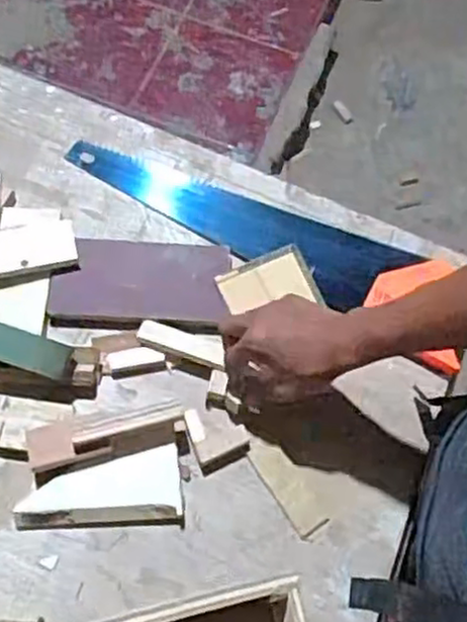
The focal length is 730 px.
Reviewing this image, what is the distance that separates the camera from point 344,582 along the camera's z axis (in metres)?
0.705

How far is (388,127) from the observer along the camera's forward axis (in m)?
1.740

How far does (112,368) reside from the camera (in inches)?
29.73

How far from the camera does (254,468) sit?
740 millimetres

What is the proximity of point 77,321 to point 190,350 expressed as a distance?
0.127 m

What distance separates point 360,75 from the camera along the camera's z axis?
1.759 meters

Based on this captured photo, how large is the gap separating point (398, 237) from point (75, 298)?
373 mm

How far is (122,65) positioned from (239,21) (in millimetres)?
301

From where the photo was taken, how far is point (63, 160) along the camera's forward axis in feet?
2.817

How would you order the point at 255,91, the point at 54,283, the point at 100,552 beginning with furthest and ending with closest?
1. the point at 255,91
2. the point at 54,283
3. the point at 100,552

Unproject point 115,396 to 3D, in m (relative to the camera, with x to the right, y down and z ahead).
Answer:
(-0.121, 0.087, 0.754)

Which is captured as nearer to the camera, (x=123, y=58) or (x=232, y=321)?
(x=232, y=321)

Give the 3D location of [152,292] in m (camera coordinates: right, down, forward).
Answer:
(-0.087, -0.020, 0.781)

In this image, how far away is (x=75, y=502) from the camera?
69.9cm

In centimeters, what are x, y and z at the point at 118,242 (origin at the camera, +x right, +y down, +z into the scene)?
(-12.8, -7.7, 81.0)

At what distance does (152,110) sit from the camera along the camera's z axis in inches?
62.45

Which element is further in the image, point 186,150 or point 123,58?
point 123,58

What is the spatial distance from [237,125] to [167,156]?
0.770 meters

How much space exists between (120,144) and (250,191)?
0.551 ft

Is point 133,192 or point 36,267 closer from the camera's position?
point 36,267

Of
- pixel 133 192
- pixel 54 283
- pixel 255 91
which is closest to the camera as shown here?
pixel 54 283

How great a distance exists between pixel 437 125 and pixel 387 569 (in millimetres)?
1319

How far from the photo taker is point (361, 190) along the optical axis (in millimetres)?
1662
